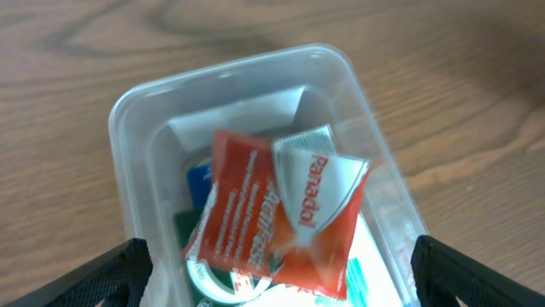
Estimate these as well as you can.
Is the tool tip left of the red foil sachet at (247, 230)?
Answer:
No
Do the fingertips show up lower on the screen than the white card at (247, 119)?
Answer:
Yes.
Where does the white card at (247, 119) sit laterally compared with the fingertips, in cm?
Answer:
Maybe 2.0 cm left.
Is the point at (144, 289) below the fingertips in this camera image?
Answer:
Yes.
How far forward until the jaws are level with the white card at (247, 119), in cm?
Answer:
12.7 cm ahead.
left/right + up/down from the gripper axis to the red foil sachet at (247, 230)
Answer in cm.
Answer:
The gripper should go 1.4 cm left and 2.9 cm down.
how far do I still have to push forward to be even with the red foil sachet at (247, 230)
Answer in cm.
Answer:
4.3 cm forward.
